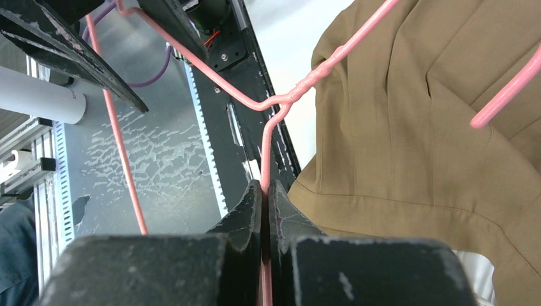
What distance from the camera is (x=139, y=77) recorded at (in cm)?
52.1

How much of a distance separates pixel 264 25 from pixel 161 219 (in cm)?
35.0

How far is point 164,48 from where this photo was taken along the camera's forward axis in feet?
1.654

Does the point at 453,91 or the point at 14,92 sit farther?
the point at 14,92

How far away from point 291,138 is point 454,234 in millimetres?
213

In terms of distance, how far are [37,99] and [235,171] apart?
409 mm

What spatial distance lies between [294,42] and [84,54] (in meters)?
0.315

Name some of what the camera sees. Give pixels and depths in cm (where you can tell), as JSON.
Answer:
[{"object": "skirt", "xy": [415, 127], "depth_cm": 27.5}, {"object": "hanger", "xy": [281, 102]}]

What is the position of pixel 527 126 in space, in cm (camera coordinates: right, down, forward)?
(24.5, -2.6, 25.9)

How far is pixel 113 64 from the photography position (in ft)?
1.835

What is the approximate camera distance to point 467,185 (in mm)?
260

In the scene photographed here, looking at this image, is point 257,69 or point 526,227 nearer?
point 526,227

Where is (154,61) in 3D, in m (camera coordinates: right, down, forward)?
(-0.214, -0.172, 0.512)

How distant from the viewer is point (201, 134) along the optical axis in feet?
1.446

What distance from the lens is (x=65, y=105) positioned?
0.542 metres

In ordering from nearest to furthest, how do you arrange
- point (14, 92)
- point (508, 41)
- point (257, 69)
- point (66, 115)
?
point (508, 41), point (257, 69), point (14, 92), point (66, 115)

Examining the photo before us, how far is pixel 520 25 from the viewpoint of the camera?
9.92 inches

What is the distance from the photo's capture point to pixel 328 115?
0.320 metres
